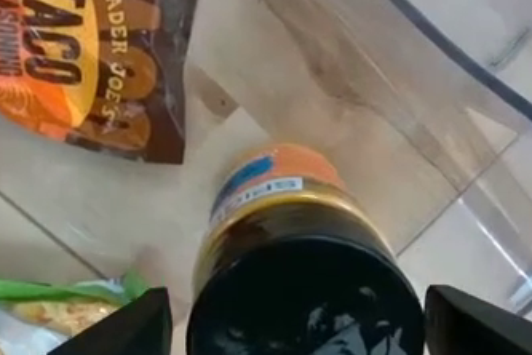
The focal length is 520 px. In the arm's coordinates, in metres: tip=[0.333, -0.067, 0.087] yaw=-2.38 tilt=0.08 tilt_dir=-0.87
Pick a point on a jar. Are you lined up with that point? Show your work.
Jar: pixel (302, 311)
Going straight down, the gripper lands at: (310, 317)
Gap right in the picture ≈ -0.002 m
Gap up in the picture ≈ 0.008 m
Picture right, in the arm's axes = (cos(yaw), sin(yaw)) = (cos(-2.38), sin(-2.38)) = (-0.724, -0.690)
Picture up, in the arm's axes = (-sin(yaw), cos(yaw)) = (0.690, -0.724)
Move = gap right × picture right + gap up × picture up = -0.002 × (-0.724, -0.690) + 0.008 × (0.690, -0.724) = (0.007, -0.004) m
Target = tip + move = (0.333, -0.067) + (0.007, -0.004) = (0.340, -0.071) m
Distance to move = √(0.007² + (-0.004)²) = 0.008 m
Lined up (within 0.02 m)? 0.008 < 0.02, so yes
